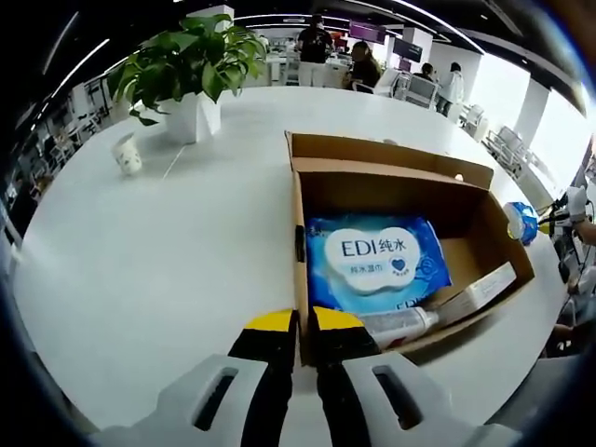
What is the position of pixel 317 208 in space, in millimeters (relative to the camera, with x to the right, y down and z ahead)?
(14, -15, 208)

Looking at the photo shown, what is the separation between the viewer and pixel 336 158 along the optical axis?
318 millimetres

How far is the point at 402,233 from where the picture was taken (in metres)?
0.205

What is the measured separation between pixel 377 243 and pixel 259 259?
130 millimetres

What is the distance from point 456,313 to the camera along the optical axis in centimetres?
13.5

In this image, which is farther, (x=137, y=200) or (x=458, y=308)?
(x=137, y=200)

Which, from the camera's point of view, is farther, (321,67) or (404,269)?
(321,67)

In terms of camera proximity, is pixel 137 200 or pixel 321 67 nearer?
pixel 137 200

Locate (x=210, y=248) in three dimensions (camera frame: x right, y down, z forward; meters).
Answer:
(-0.113, 0.032, 0.219)

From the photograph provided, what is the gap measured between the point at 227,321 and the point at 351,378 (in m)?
0.157

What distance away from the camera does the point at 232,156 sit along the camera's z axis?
1.133 ft

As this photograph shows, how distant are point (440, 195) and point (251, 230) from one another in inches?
9.59

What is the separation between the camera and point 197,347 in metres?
0.144

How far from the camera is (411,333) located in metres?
0.126

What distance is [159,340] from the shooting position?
13.9 centimetres

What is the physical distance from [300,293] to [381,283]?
0.099m

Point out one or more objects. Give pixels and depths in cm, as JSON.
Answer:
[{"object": "white table", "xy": [149, 242], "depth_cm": 21.4}, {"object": "blue wipes pack", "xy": [377, 261], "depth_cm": 18.2}]

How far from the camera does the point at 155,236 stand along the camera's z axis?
0.729 feet
